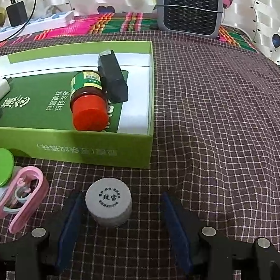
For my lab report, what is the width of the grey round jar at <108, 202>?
Just about 2.5 cm.
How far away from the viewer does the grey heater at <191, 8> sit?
Looks like 24.7 cm.
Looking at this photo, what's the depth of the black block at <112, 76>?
Looks like 16.3 cm.
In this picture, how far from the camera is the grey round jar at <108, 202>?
Its depth is about 10.4 cm.
